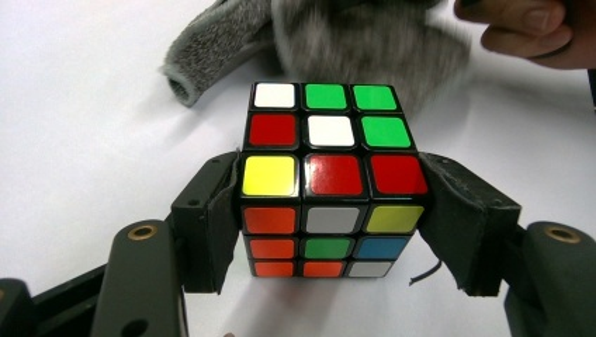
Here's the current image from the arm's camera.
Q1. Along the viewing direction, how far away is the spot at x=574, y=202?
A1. 16.2 cm

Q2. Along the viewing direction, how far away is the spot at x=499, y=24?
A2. 17.5 cm

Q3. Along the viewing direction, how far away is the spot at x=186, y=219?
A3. 6.7 cm

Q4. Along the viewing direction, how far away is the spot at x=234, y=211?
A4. 8.4 cm

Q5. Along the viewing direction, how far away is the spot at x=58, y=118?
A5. 17.5 cm

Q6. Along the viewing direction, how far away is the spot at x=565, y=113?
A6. 21.4 cm

